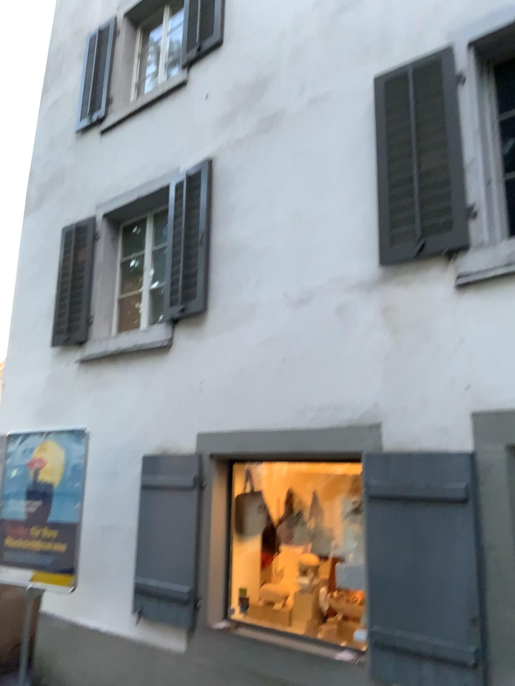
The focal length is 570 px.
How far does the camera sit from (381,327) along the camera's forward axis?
360cm

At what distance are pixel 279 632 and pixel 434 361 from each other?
2106 millimetres

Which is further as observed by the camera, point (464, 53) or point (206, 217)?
point (206, 217)

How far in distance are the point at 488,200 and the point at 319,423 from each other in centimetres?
174

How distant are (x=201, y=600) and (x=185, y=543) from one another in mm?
403

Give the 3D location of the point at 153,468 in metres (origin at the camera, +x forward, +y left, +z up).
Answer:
(4.59, 0.83, -1.07)

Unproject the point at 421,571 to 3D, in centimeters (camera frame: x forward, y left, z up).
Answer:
(305, -87, -125)

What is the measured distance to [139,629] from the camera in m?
4.37

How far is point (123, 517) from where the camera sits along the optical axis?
492 centimetres

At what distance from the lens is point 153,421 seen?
4.82m

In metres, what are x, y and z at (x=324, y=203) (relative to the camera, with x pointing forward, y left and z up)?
(4.13, -0.49, 0.95)

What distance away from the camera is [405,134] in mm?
3701

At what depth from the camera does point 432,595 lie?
2984mm

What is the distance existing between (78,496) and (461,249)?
345 centimetres

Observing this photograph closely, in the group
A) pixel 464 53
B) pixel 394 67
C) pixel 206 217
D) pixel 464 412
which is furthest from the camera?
pixel 206 217

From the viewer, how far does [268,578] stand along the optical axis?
4.45 metres

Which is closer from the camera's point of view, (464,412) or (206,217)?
(464,412)

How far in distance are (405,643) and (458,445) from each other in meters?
1.07

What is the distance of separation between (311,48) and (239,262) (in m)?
1.79

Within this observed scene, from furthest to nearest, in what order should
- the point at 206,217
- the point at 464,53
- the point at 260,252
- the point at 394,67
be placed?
the point at 206,217 > the point at 260,252 > the point at 394,67 > the point at 464,53

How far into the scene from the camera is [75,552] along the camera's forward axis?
4602 mm

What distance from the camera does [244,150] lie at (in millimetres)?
4832

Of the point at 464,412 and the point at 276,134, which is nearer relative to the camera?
the point at 464,412
